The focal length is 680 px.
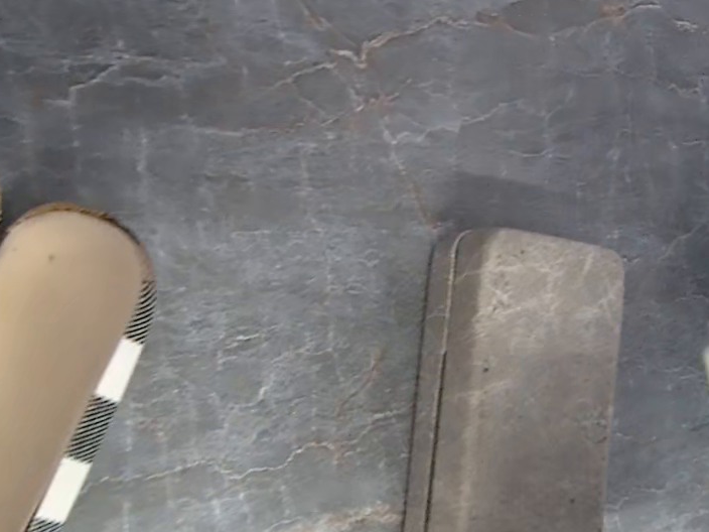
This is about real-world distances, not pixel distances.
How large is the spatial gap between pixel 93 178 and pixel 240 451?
0.326 feet

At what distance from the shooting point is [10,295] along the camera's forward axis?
19.4 cm

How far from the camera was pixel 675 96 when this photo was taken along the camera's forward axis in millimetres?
335

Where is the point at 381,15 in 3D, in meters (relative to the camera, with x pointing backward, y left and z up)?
(-0.270, -0.008, 0.084)

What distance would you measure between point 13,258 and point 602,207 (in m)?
0.238

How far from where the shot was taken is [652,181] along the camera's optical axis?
32.6 cm

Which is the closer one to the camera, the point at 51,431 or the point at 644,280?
the point at 51,431

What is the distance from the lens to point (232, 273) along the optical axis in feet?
0.774

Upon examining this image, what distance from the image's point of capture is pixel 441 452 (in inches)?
9.85

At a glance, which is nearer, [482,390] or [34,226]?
[34,226]

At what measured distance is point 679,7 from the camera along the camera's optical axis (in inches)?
13.37

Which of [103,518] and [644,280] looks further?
[644,280]

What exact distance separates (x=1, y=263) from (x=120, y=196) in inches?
1.72

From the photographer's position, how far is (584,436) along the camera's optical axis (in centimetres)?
26.1

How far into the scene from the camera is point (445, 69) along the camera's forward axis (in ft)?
0.925

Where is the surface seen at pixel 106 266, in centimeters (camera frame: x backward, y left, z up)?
(-18.4, 7.0, -0.1)

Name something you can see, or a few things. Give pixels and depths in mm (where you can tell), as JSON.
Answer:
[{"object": "worktop", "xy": [246, 37], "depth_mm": 246}, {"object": "glasses case", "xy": [508, 455]}]
